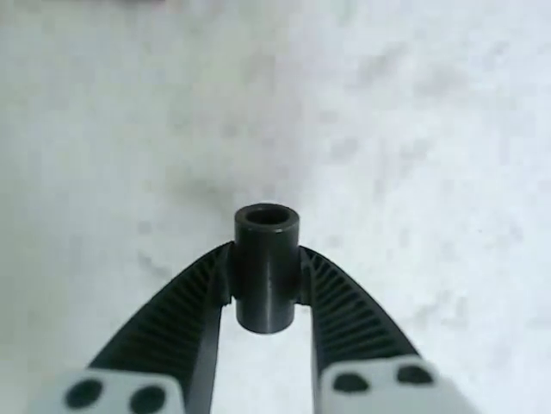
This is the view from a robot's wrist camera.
I'd like to know the distance between the spot at (52, 172) and the upright black sleeve at (268, 276). Report lengths in cm. Return JSON.
Answer: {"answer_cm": 9.9}
From the camera's viewpoint, is the upright black sleeve at (268, 276) closer in than the spot at (281, 78)? Return JSON.
Answer: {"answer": true}
Estimate the distance between the camera and the spot at (52, 172). Report lengths in cm. Return JSON.
Answer: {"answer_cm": 15.4}
